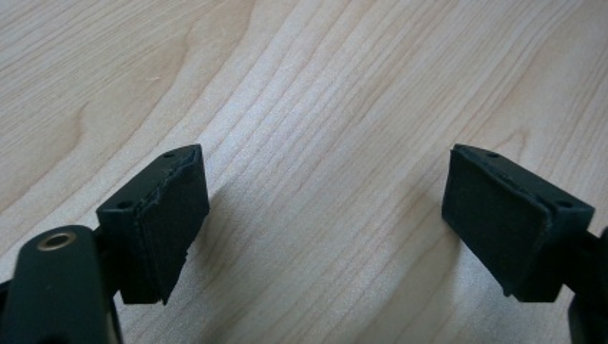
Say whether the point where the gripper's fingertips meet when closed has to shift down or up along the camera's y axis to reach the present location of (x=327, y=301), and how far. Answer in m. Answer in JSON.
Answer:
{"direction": "down", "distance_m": 0.036}

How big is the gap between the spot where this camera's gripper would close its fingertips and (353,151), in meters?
0.012

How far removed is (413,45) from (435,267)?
92mm

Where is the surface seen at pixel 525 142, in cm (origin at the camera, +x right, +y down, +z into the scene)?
(8.1, -1.1, 11.3)

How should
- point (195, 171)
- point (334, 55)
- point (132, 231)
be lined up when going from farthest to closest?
point (334, 55) → point (195, 171) → point (132, 231)

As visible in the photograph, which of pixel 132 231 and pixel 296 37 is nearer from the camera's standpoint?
pixel 132 231

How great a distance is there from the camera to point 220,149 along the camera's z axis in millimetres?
112

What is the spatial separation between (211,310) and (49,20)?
0.473 ft

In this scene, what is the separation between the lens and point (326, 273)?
3.75 inches

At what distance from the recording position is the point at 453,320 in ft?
0.294

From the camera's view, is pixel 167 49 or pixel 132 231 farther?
pixel 167 49

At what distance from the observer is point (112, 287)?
0.063 metres

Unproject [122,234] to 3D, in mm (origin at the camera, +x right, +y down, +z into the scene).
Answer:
(-36, 12, 62)

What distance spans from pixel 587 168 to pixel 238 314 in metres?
0.128

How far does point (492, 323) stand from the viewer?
89mm

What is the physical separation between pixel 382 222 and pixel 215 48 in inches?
3.85

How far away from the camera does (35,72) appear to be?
125 millimetres

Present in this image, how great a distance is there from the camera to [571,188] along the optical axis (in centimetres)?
10.6

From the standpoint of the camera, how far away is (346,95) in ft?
0.399

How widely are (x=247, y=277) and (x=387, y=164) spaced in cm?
6.0

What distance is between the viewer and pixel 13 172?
108 millimetres

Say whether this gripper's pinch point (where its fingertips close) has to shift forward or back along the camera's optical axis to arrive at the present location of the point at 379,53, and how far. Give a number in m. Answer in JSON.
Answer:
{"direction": "forward", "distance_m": 0.019}

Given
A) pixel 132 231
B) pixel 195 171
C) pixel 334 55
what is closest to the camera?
pixel 132 231

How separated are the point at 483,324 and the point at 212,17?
0.506 feet

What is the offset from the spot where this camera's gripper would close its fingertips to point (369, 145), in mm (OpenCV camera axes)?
(14, -12, 1)

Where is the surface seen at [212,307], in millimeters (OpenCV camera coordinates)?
(-27, 40, 92)

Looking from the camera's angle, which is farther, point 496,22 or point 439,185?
point 496,22
